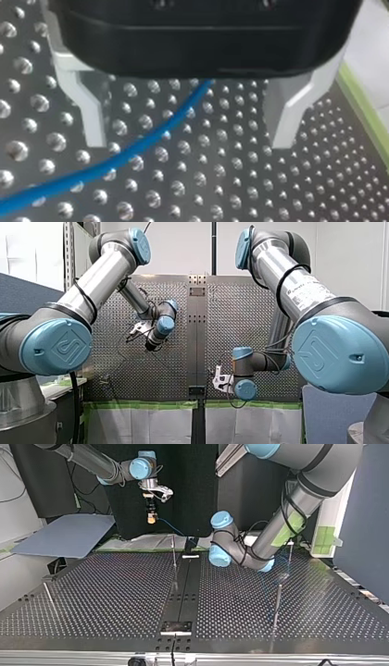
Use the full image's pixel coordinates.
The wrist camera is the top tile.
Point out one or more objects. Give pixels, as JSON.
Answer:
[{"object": "cable", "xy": [78, 181]}]

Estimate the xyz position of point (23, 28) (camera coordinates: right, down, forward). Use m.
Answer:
(-0.083, -0.040, 0.220)

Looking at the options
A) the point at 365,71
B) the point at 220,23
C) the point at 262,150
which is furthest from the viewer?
the point at 365,71

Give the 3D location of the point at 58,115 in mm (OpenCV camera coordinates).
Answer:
(-63, 2, 210)

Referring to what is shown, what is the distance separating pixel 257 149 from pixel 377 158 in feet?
0.629

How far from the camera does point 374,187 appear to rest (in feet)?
1.375

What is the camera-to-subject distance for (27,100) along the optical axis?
0.202 metres

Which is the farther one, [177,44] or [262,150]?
[262,150]

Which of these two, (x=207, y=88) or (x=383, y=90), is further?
(x=383, y=90)

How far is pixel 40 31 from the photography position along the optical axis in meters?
0.227

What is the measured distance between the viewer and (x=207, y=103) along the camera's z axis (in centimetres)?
30.1

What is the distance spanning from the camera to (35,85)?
0.686 feet

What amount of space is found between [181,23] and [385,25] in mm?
767

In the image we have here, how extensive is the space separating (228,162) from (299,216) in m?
0.067

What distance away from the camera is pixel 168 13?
8.0 centimetres

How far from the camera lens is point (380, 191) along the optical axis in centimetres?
42.3

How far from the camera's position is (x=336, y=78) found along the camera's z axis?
1.590 feet
